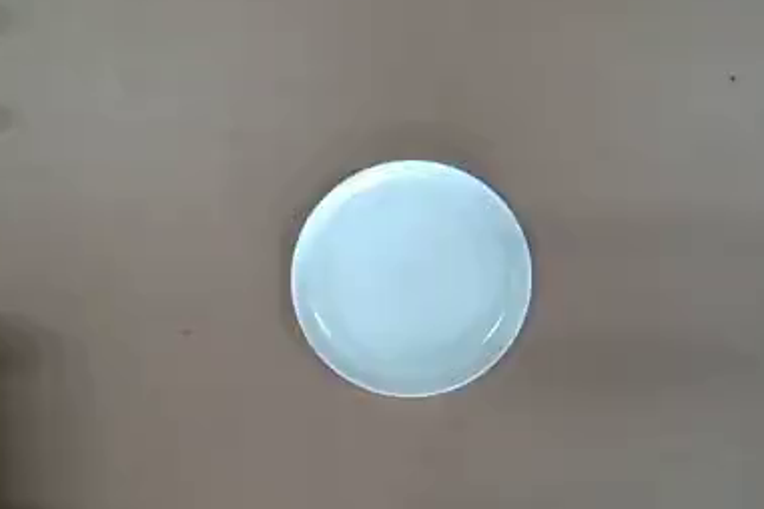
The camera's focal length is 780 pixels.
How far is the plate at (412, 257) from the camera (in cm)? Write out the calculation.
True size ≈ 18.3 cm
Edges: (291, 278), (530, 278)
Apparent size = 530 − 291 = 239 px
Depth = focal length × true size / apparent size = 780 × 18.3 / 239 = 59.7 cm
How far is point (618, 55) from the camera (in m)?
0.581
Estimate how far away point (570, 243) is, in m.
0.609
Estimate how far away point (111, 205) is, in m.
0.613
